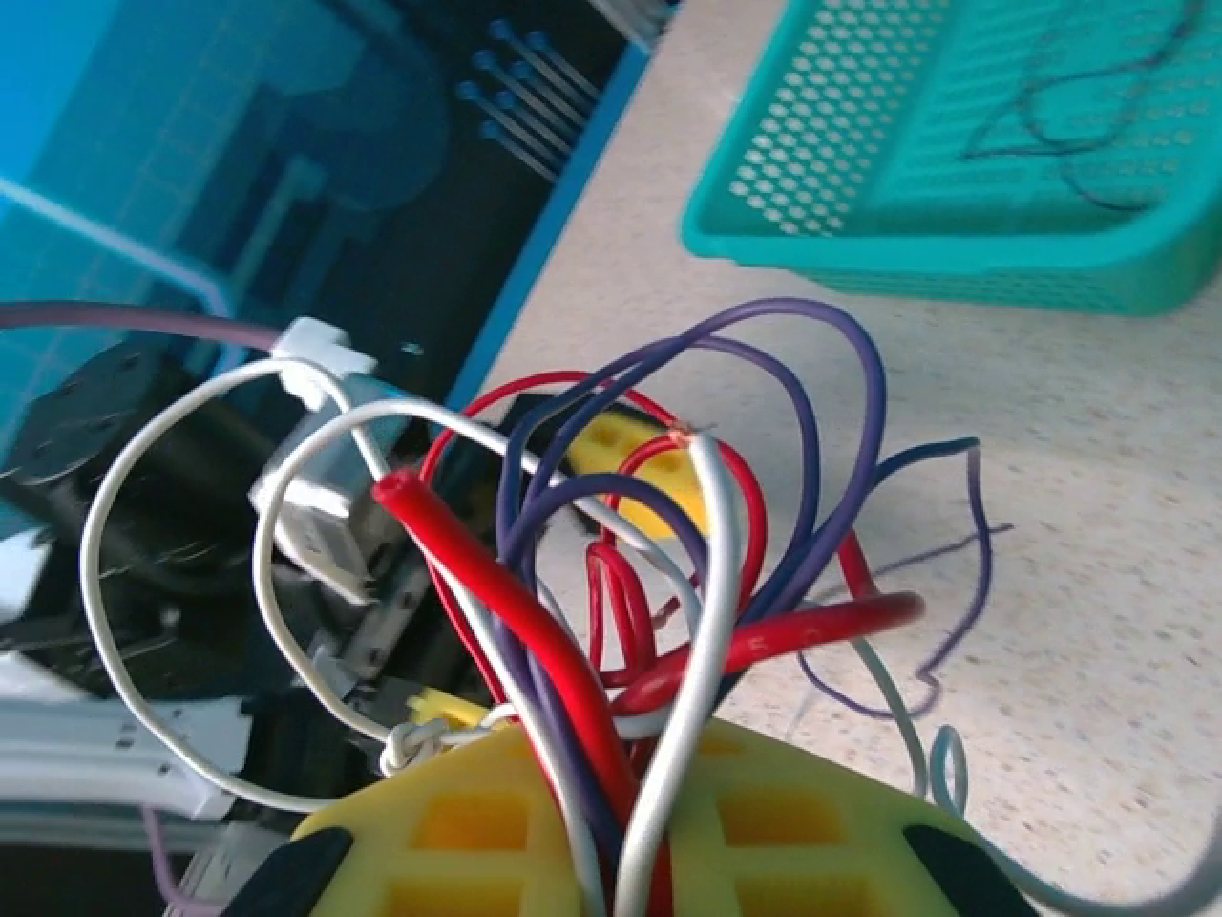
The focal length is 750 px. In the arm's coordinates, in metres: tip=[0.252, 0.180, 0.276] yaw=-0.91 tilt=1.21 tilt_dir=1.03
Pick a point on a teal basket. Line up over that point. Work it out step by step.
Teal basket: at (978, 151)
Spot straight below the gripper: (1170, 883)
Error right in the picture ~ 0.041 m, ignoring height (the point only appears left of the landing spot because of the viewpoint)
Error up in the picture ~ 0.361 m
Picture right, in the arm's axes = (cos(yaw), sin(yaw)) = (cos(-0.91), sin(-0.91)) = (0.614, -0.790)
Picture up, in the arm's axes = (-sin(yaw), cos(yaw)) = (0.790, 0.614)
Move = error right * picture right + error up * picture up = 0.041 * (0.614, -0.790) + 0.361 * (0.790, 0.614) = (0.310, 0.189) m
Target = tip + move = (0.252, 0.180) + (0.310, 0.189) = (0.562, 0.369) m
Length of the move = sqrt(0.310**2 + 0.189**2) = 0.363 m
Lined up before moving (within 0.02 m)? 0.363 >= 0.02, so no
